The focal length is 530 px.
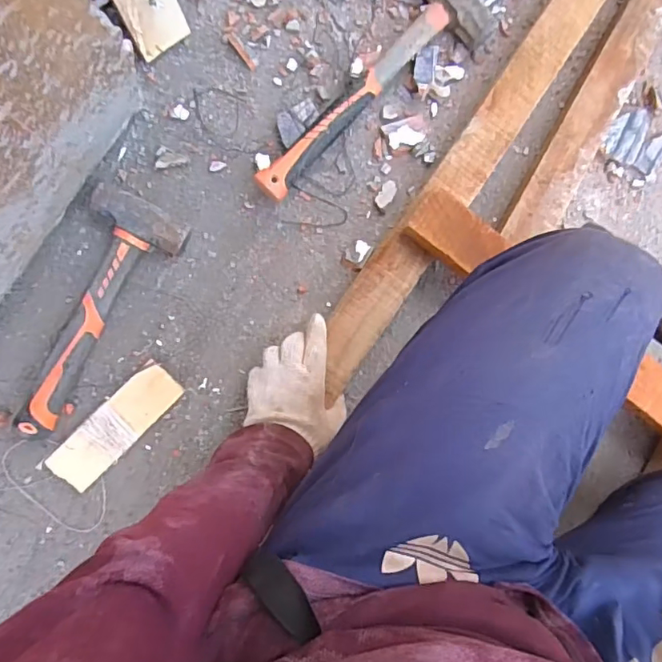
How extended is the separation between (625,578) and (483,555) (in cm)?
17.9

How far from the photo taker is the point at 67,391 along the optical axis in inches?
23.37

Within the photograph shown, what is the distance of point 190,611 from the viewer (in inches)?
12.76

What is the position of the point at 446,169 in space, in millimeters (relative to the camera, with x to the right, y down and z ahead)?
(134, -186, 610)

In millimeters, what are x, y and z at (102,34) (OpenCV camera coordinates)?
(-180, -235, 442)

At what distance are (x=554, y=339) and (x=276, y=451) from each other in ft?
0.93

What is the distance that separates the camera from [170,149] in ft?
2.03

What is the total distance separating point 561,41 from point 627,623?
0.62m

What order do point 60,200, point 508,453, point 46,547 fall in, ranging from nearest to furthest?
point 508,453, point 60,200, point 46,547

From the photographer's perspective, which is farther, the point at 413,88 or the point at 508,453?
the point at 413,88

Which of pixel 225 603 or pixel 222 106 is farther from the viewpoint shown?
pixel 222 106

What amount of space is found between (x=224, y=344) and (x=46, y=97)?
299mm

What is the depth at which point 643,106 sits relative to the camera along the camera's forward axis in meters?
0.67

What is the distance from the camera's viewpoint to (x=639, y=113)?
670 mm

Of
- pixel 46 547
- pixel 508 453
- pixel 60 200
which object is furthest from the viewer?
pixel 46 547

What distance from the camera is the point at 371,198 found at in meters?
0.65

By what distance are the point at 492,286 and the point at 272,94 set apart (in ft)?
1.27

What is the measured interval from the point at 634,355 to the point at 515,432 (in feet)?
0.37

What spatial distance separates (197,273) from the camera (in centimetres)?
62.8

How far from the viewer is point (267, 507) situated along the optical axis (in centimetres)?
44.8

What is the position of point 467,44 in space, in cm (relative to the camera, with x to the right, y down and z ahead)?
(16.6, -34.6, 64.2)

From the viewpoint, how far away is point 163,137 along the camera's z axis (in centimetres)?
61.6

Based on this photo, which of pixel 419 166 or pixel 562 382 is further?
pixel 419 166
